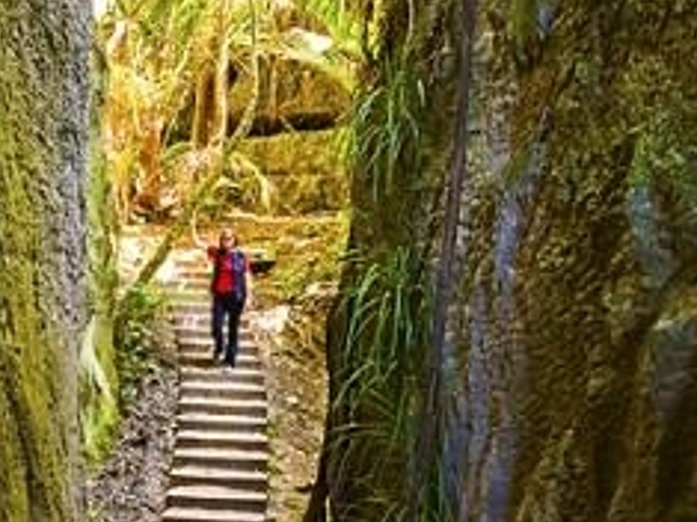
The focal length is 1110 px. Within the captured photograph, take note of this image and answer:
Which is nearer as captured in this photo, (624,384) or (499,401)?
(624,384)

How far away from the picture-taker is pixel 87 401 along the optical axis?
28.7 ft

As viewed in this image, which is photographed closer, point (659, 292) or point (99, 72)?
point (659, 292)

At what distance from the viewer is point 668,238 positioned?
2140 mm

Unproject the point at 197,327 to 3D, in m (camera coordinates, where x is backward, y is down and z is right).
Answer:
(-11.48, 0.70, -1.58)

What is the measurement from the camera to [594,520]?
2.36m

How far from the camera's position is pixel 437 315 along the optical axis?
364 cm

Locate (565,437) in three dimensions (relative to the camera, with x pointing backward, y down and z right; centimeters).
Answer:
(-259, 40, 48)

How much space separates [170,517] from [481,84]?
6205mm

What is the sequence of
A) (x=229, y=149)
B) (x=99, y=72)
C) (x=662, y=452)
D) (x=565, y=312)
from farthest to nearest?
1. (x=229, y=149)
2. (x=99, y=72)
3. (x=565, y=312)
4. (x=662, y=452)

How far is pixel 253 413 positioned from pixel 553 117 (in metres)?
7.69

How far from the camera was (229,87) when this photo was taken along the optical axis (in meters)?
14.6

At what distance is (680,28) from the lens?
7.30ft

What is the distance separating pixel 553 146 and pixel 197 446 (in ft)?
24.3

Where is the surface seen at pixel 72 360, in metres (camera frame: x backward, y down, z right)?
(-5.78, 0.53, -1.47)

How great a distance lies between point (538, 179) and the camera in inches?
118

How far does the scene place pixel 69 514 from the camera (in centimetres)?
538

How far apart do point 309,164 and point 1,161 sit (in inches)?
419

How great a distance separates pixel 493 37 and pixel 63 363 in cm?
286

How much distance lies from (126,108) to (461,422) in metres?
9.76

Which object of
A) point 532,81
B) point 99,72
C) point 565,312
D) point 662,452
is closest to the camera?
point 662,452

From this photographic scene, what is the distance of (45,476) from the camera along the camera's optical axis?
4689mm
